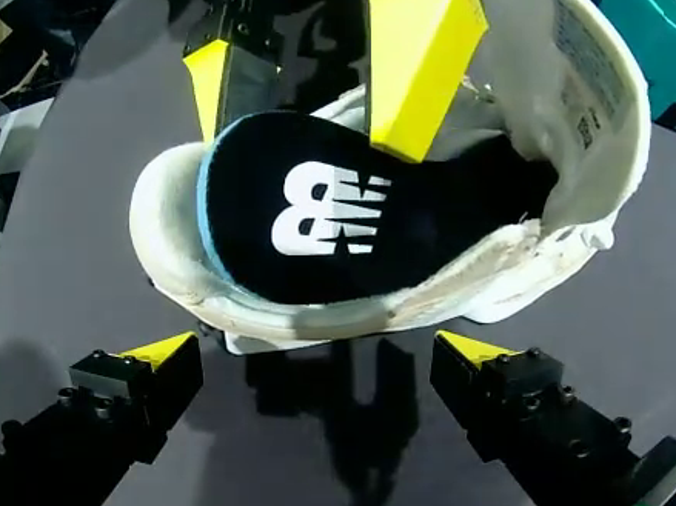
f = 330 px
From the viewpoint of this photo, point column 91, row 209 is 20.4 centimetres away.
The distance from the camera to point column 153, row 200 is 7.9 centimetres.
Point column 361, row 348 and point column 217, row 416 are 9.7 centimetres apart.
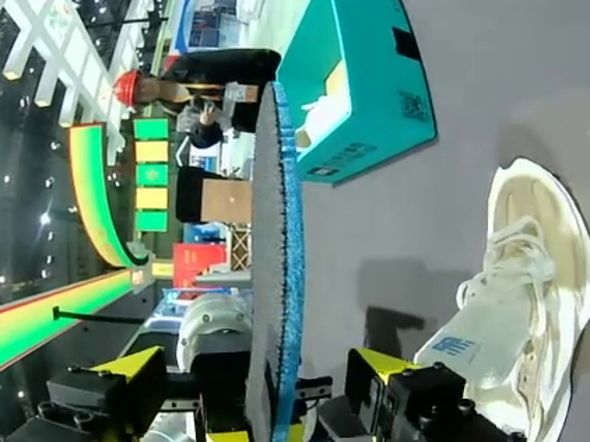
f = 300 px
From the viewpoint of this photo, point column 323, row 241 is 76.4 centimetres away.
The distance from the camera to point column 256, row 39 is 526.9 centimetres.
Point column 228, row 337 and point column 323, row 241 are 55.4 centimetres apart.
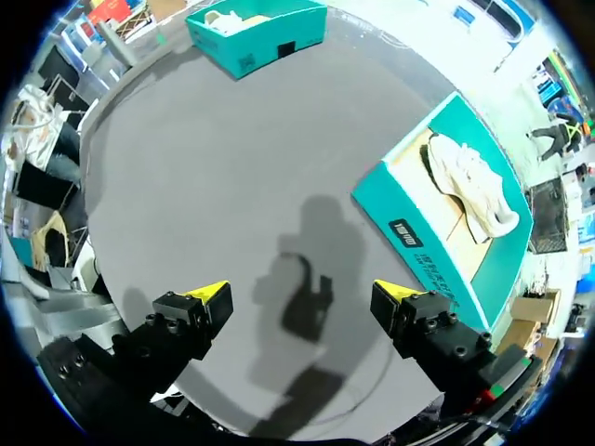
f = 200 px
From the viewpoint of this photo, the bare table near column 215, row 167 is 35.7 centimetres away.
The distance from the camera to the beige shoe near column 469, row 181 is 27.1 centimetres.
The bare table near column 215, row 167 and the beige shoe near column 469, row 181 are 50.1 centimetres apart.
